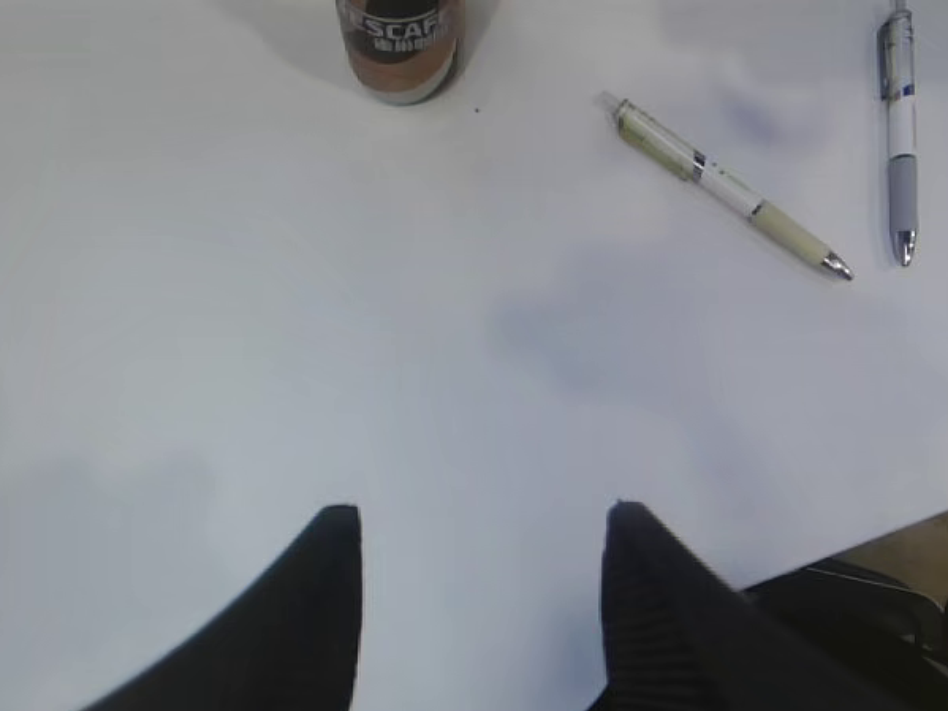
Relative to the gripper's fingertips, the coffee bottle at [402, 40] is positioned 3 cm to the left, 8 cm up and 26 cm forward.
